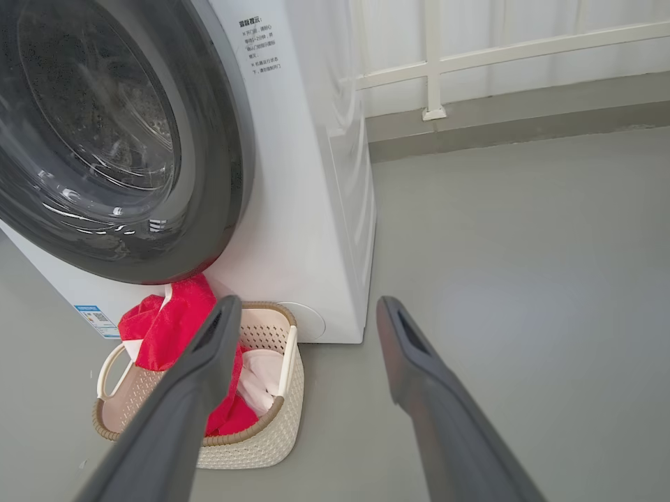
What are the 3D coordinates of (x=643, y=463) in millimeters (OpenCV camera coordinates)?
(384, 263, 429)

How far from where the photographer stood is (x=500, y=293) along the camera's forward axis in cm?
68.9

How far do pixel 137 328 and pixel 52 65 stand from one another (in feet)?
1.26

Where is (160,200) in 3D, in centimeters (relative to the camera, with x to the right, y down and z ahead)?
(-24.3, -7.1, 46.0)

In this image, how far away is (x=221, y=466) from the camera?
462mm

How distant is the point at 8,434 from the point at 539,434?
3.241 feet

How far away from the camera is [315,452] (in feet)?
1.63

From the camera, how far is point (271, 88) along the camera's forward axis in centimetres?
36.3

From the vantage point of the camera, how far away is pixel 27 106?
469mm

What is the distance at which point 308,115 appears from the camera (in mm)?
377

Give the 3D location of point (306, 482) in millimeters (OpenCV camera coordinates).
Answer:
(-40, 332, 464)

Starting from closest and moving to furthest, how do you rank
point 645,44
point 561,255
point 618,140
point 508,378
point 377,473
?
point 377,473, point 508,378, point 561,255, point 618,140, point 645,44

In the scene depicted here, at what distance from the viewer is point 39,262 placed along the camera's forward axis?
1.951 feet

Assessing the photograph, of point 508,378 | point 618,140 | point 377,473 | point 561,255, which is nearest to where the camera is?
point 377,473

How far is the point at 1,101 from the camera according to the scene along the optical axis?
0.44 metres

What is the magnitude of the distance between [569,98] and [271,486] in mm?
1375

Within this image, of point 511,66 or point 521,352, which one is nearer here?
point 521,352

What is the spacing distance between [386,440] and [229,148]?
17.79 inches

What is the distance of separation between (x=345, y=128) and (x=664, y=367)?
594 millimetres

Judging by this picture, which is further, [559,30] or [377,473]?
[559,30]

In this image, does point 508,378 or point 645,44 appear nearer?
point 508,378

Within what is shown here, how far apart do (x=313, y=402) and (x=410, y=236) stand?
0.49 meters

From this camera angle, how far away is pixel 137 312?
55.3 centimetres
